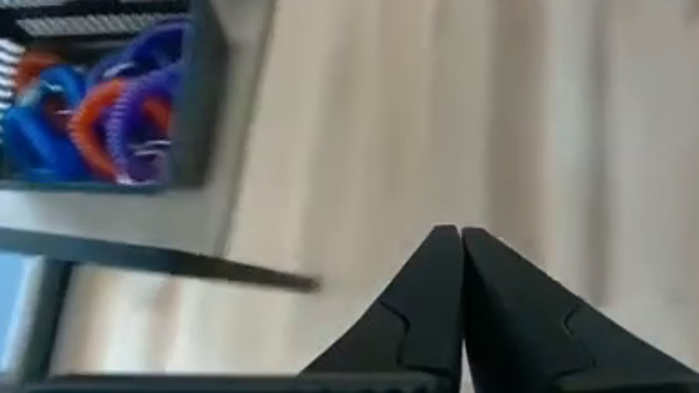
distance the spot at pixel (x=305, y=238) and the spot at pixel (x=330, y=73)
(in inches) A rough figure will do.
Roughly 5 in in a straight line.

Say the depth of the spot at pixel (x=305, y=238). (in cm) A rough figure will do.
Maybe 44 cm.

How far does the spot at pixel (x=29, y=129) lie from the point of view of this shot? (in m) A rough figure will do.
Depth: 0.33 m.

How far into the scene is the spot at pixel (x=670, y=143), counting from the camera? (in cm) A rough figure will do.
About 37 cm.

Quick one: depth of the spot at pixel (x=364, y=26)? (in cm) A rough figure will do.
46 cm or so.

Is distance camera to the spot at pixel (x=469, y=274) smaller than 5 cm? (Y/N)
N.

